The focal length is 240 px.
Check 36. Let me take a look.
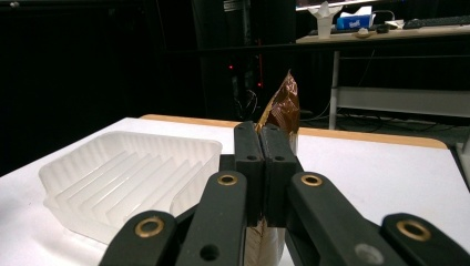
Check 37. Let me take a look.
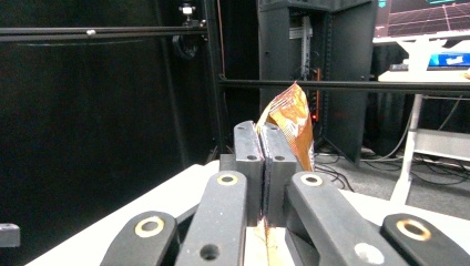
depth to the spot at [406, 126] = 1.7 meters
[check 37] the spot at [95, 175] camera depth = 1.1 meters
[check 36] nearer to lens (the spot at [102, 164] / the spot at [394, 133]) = The spot at [102, 164]
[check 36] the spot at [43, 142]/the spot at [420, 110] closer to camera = The spot at [43, 142]
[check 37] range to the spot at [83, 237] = 0.4 meters
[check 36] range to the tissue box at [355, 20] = 1.2 meters
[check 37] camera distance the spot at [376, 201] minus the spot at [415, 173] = -1.2 meters
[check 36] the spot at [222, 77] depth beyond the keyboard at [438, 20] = 0.6 meters
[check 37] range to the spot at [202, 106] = 1.5 meters
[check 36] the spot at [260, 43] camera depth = 2.0 meters
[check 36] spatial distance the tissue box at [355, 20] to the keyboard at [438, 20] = 0.3 meters
